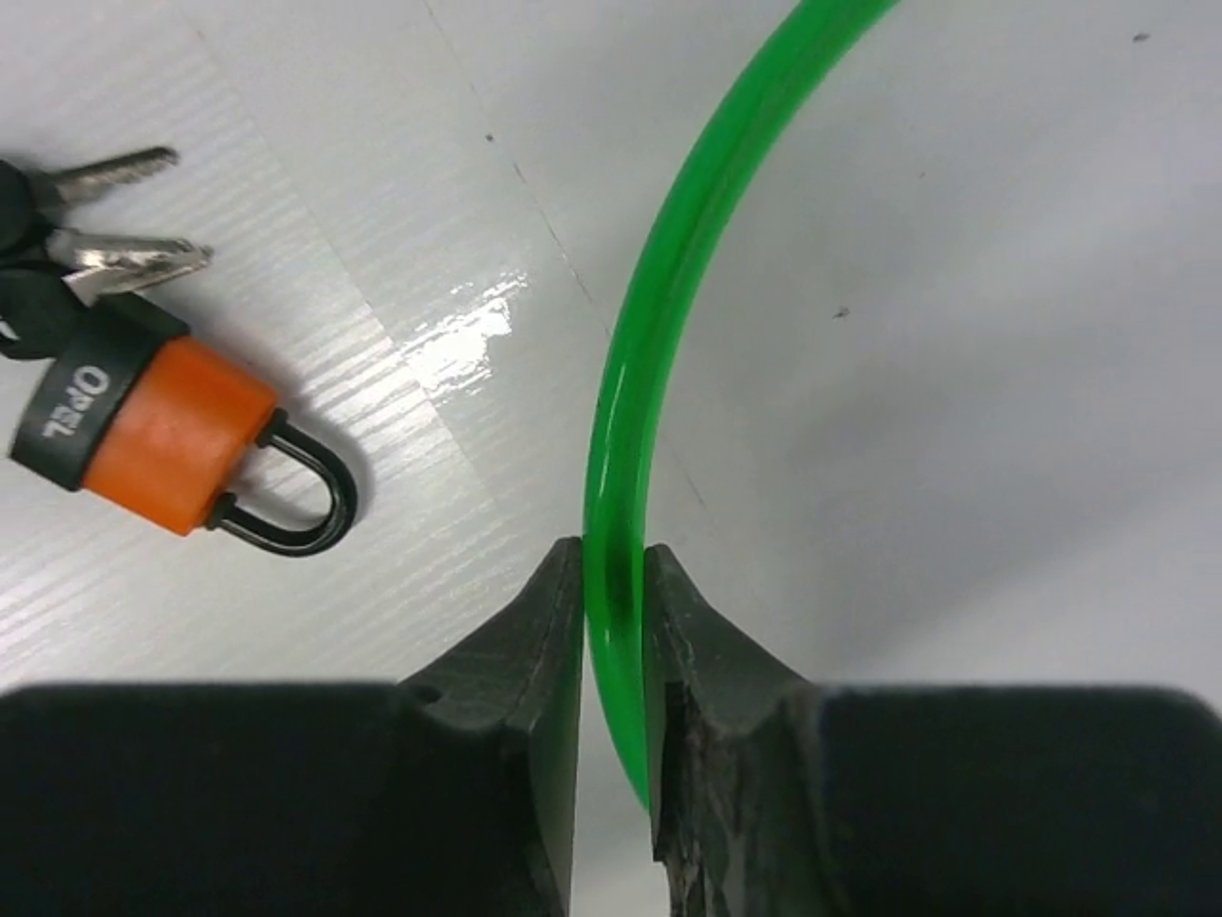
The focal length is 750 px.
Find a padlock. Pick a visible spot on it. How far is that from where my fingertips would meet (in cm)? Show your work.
Where the fingertips would meet: at (614, 560), depth ~ 14.9 cm
Padlock: at (142, 419), depth ~ 16.5 cm
Forward = object depth - fingertip depth = 16.5 - 14.9 = 1.6 cm
Right of the fingertips ~ -10.6 cm
Down from the fingertips ~ -2.9 cm
Straight-line distance = sqrt(forward**2 + right**2 + down**2) = sqrt(1.6**2 + (-10.6)**2 + (-2.9)**2) = 11.1 cm
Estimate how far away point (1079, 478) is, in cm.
20.8
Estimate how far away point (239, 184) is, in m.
0.174
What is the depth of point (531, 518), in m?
0.201
